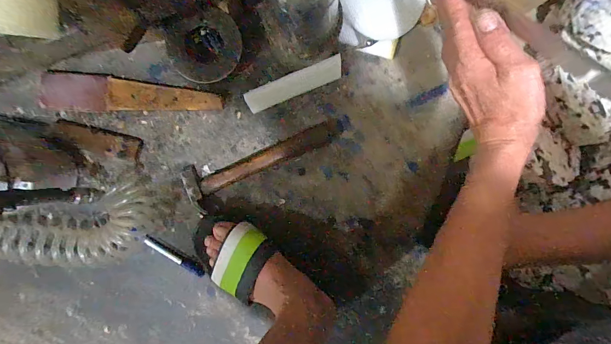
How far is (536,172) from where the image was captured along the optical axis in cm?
40.3

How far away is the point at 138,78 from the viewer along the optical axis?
0.501 metres

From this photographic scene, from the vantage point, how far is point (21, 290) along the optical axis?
47.9cm

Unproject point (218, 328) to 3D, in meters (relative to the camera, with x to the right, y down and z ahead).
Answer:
(-0.147, 0.262, 0.545)

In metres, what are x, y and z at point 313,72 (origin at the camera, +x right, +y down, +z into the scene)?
(0.013, -0.155, 0.502)

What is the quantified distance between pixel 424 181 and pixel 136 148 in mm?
458

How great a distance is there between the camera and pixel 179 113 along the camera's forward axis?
51.3cm

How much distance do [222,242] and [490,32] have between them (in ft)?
1.329

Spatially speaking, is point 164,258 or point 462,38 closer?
point 462,38

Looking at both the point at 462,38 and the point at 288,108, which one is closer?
the point at 462,38

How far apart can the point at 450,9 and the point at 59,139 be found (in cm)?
61.8

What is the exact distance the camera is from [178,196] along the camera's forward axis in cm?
52.6

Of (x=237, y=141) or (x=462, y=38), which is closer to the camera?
(x=462, y=38)

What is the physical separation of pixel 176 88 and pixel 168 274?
29.5 centimetres

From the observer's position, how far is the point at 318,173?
52.5 centimetres

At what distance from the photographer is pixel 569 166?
1.479ft

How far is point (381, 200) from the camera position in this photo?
51.8cm

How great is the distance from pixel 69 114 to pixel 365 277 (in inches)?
20.92

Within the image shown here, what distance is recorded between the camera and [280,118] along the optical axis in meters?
0.513

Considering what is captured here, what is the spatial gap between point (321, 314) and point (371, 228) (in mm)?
150

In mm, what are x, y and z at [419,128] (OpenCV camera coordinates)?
(180, -69, 514)
